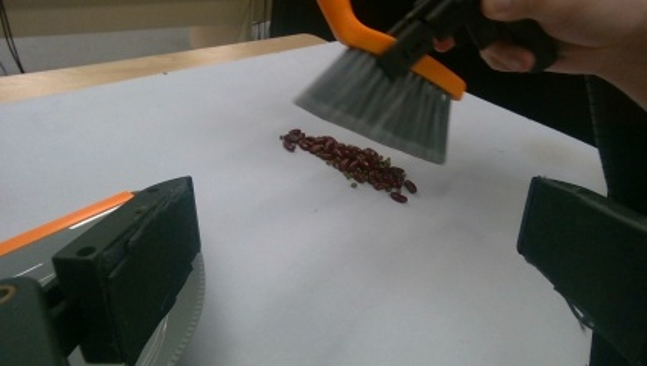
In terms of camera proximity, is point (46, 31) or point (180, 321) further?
point (46, 31)

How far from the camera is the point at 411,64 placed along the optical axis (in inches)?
9.64

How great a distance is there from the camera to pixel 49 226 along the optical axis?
21.3 cm

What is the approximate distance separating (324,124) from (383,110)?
141mm

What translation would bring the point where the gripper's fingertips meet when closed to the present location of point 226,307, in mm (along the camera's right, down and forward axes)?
(-69, 73, 89)

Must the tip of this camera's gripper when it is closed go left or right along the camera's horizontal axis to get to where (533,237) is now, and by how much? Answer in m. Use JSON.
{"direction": "right", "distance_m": 0.045}

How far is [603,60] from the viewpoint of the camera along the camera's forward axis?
250mm

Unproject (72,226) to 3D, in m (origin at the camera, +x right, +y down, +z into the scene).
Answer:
(-0.165, 0.028, 0.215)

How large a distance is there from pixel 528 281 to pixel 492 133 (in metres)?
0.263

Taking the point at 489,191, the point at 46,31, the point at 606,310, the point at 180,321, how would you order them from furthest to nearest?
the point at 46,31
the point at 489,191
the point at 180,321
the point at 606,310

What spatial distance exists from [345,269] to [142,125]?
0.242 meters

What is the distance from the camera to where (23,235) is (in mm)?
205

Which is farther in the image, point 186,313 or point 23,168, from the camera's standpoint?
point 23,168

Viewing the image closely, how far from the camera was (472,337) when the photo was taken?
0.216 metres

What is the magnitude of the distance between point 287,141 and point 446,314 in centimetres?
21.9

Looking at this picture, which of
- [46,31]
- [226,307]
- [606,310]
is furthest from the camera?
[46,31]

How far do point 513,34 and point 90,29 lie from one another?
5.144 feet

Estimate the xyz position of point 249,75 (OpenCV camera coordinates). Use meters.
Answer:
(-0.103, -0.150, 0.460)

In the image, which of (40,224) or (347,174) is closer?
(40,224)

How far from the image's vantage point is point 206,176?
28.6 cm

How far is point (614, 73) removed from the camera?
0.256m

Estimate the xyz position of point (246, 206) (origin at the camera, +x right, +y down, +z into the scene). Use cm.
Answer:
(-6.2, 1.9, 26.7)

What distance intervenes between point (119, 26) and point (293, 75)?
1285mm

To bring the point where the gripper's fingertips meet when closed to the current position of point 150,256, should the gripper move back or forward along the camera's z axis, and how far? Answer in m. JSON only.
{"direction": "back", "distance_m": 0.045}

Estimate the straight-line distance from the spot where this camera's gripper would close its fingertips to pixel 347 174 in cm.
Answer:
21.2

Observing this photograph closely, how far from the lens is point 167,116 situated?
13.54 inches

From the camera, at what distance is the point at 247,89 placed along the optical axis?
428 millimetres
